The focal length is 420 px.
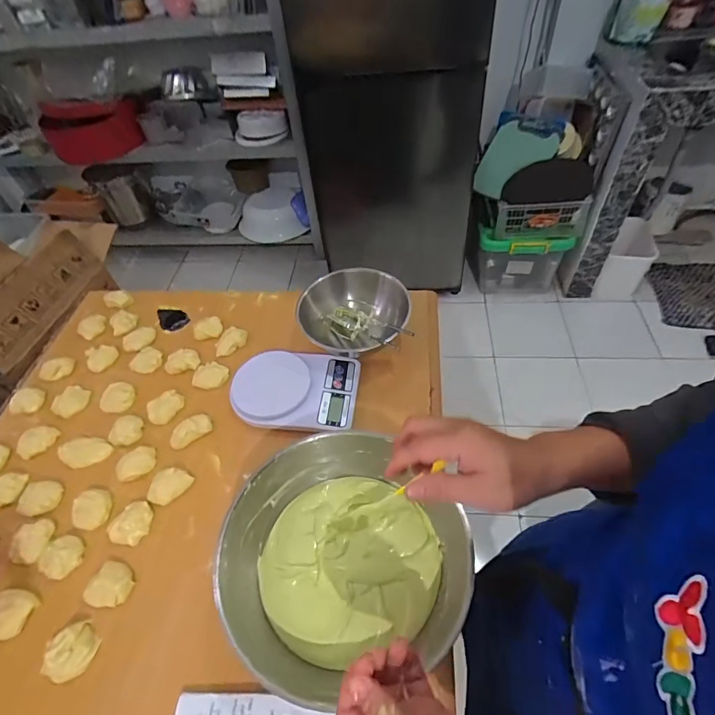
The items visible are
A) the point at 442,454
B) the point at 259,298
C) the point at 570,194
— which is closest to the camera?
the point at 442,454

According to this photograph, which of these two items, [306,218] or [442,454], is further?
[306,218]

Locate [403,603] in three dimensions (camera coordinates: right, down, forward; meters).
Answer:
(0.049, 0.263, 0.450)

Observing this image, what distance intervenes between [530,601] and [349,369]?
1.332ft

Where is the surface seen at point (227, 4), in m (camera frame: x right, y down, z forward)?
(-0.426, -1.160, 1.380)

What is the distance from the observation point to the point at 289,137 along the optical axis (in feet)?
5.374

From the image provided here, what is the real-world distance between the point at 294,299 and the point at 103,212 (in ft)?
5.751

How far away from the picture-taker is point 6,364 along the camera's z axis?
2.588ft

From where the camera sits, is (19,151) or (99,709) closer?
(99,709)

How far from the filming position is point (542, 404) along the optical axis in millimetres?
1683

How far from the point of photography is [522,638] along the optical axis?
38.0 cm

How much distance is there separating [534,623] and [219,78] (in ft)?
6.416

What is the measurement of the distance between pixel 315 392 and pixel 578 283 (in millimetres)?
1523

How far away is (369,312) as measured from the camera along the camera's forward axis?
0.742 meters

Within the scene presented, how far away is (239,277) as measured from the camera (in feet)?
6.935

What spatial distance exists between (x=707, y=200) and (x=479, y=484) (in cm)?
249.1

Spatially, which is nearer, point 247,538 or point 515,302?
point 247,538

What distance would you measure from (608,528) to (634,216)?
203.2 cm

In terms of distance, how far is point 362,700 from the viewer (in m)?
0.273

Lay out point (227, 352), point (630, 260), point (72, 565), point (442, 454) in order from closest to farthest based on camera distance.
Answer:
point (442, 454), point (72, 565), point (227, 352), point (630, 260)

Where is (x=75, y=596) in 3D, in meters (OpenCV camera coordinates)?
(-0.351, 0.297, 0.523)

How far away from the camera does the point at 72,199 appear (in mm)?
2013

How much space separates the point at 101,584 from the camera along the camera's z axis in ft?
1.664
